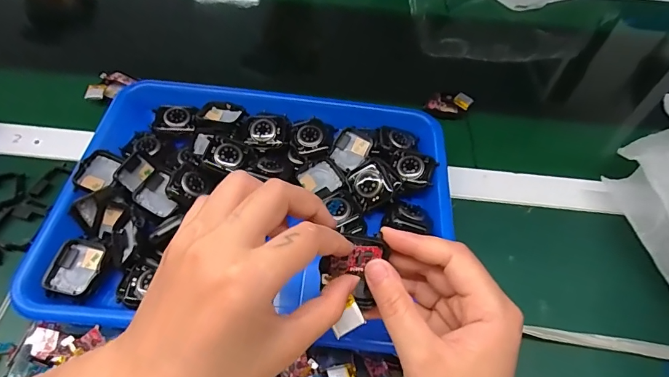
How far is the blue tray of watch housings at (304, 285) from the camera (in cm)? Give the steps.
Opposite edges: (58, 195), (453, 235)
Actual span ≈ 35.4 cm
Span in pixels = sqrt((453 - 58)^2 + (235 - 195)^2) = 397 px
Focal length ≈ 410 px
Depth = focal length * actual span / span in pixels = 410 * 35.4 / 397 = 36.6 cm
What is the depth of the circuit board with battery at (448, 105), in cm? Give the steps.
Opposite edges: (424, 105), (471, 105)
Actual span ≈ 5.6 cm
Span in pixels = 471 - 424 = 47 px
Depth = focal length * actual span / span in pixels = 410 * 5.6 / 47 = 48.9 cm
